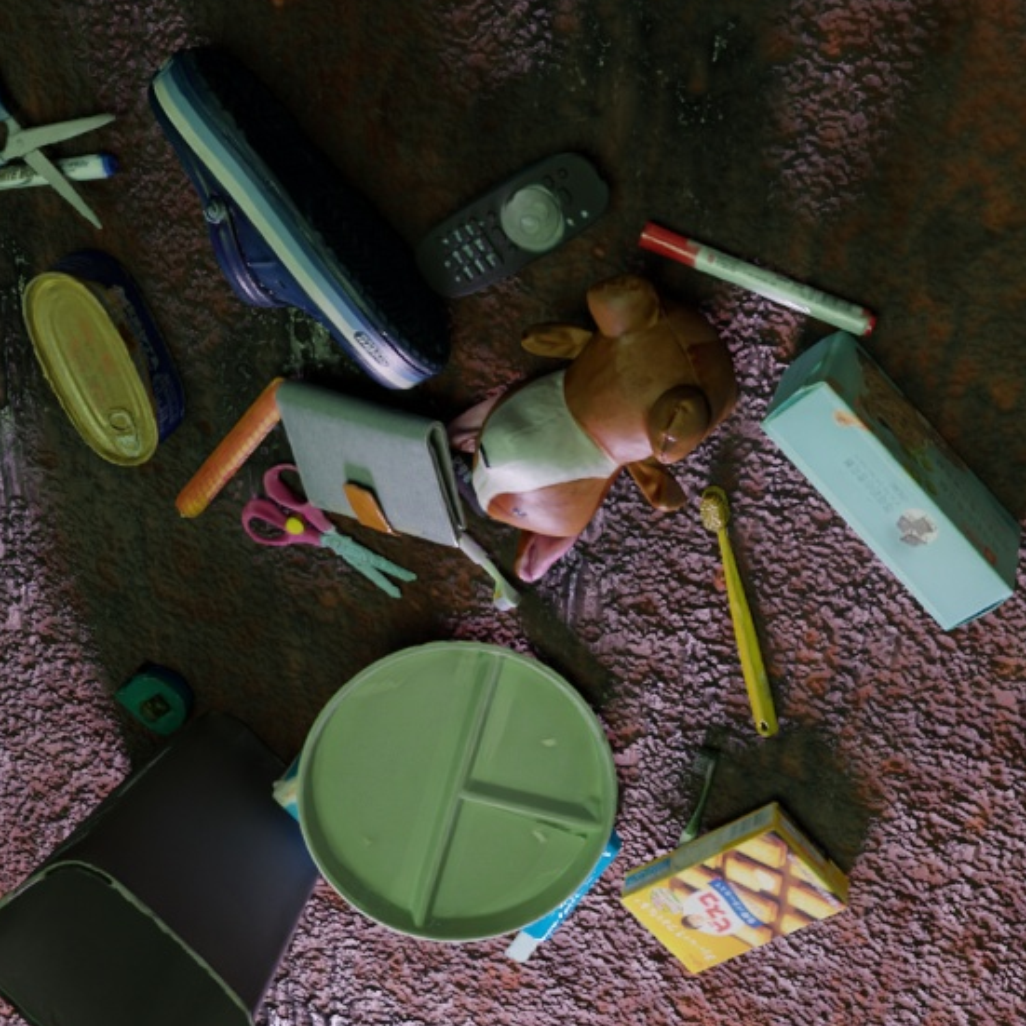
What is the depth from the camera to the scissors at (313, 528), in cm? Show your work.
Edges: (263, 475), (400, 597)
Real size parallel to the image plane ≈ 13.1 cm
Size in the image = sqrt((400 - 263)^2 + (597 - 475)^2) = 183 px
Focal length ≈ 1710 px
Depth = focal length * real size / size in the image = 1710 * 13.1 / 183 = 122.4 cm
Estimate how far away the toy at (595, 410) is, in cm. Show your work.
Edges: (472, 490), (726, 345)
Real size parallel to the image plane ≈ 17.8 cm
Size in the image = sqrt((726 - 472)^2 + (490 - 345)^2) = 292 px
Depth = focal length * real size / size in the image = 1710 * 17.8 / 292 = 104.2 cm
